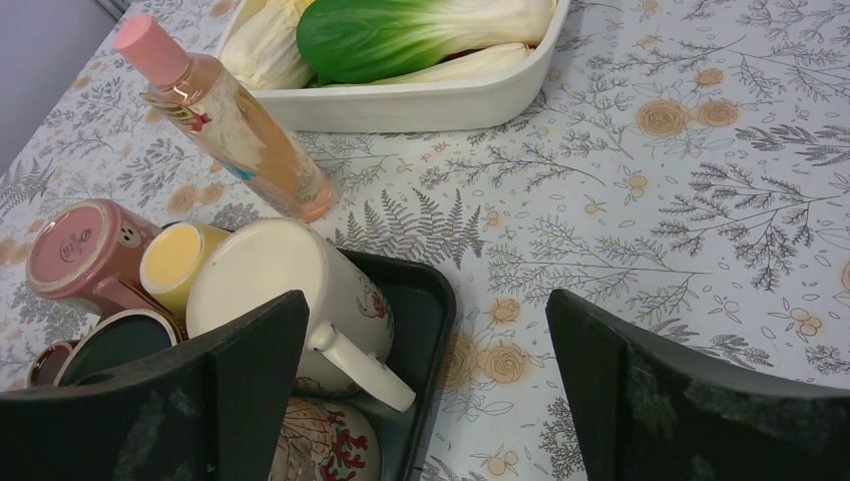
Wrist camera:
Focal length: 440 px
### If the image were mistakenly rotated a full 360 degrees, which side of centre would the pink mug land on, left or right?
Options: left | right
left

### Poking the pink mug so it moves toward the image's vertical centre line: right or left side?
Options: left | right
left

